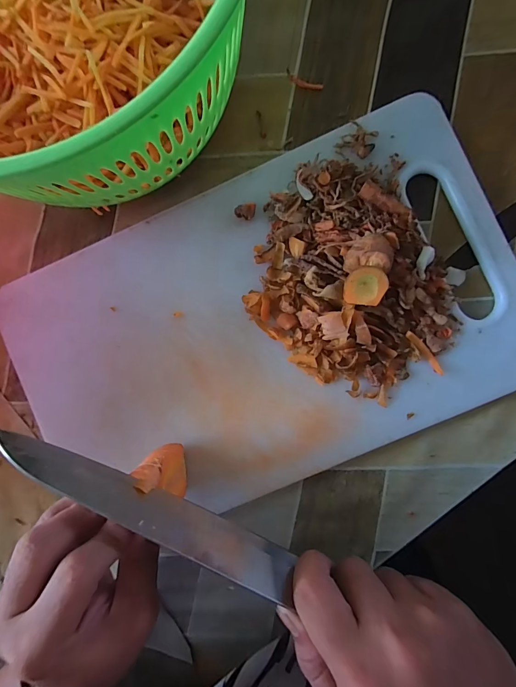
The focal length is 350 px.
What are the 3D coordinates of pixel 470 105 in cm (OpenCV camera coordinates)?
(14.2, -15.9, 23.3)

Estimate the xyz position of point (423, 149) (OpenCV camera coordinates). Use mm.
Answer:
(106, -125, 226)

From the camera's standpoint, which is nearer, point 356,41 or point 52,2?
point 52,2

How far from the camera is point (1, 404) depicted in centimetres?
24.9

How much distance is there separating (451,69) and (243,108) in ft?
0.462

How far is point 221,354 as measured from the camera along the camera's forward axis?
9.24 inches

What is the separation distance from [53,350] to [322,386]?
184 millimetres

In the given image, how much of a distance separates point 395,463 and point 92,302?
230 millimetres

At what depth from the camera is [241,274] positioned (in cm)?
23.4

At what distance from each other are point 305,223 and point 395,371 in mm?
111

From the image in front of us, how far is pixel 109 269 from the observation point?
24.0 centimetres

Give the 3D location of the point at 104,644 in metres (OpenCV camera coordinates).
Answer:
(-0.072, 0.141, 0.164)

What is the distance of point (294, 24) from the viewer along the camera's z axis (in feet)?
0.786

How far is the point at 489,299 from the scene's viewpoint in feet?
0.747

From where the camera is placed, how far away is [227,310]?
23.3 centimetres

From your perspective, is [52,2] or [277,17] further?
[277,17]

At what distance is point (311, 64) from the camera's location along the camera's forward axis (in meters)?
0.239

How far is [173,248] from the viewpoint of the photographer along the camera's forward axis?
0.237 m

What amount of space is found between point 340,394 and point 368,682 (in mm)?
135

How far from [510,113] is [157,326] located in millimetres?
274
